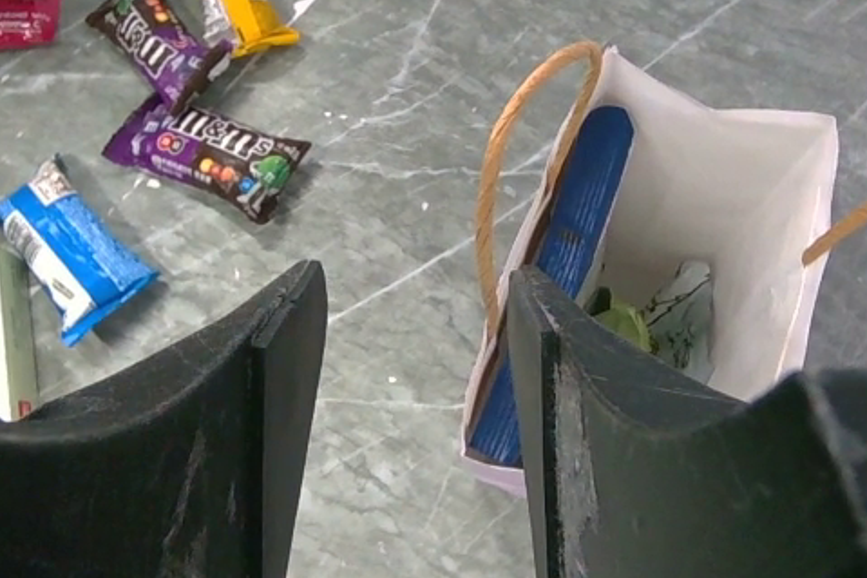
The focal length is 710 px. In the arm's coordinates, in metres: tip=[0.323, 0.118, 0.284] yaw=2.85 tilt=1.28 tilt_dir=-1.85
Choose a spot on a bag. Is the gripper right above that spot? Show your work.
Bag: pixel (666, 189)
Spot straight below the gripper: (457, 404)
Gap right in the picture ≈ 0.094 m
Gap up in the picture ≈ 0.077 m
Picture right, in the arm's axes = (cos(yaw), sin(yaw)) = (cos(2.85), sin(2.85)) = (-0.958, 0.287)
Picture up, in the arm's axes = (-sin(yaw), cos(yaw)) = (-0.287, -0.958)
Move = gap right * picture right + gap up * picture up = 0.094 * (-0.958, 0.287) + 0.077 * (-0.287, -0.958) = (-0.112, -0.047) m
Goal = tip + move = (0.323, 0.118) + (-0.112, -0.047) = (0.211, 0.071) m
Distance to move = sqrt((-0.112)^2 + (-0.047)^2) = 0.121 m
Lined up (within 0.02 m)? 0.121 >= 0.02, so no
